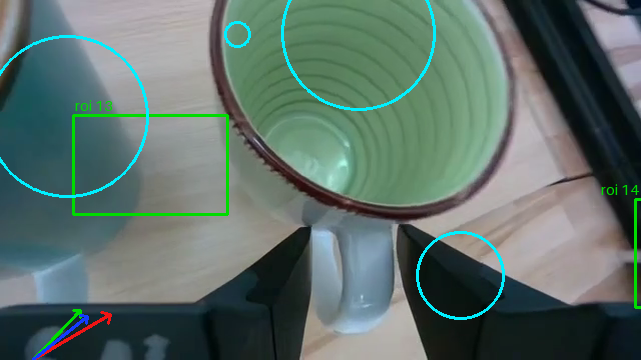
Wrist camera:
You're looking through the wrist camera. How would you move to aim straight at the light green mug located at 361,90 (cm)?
right 1 and up 4

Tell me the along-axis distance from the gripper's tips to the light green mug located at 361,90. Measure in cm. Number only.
6

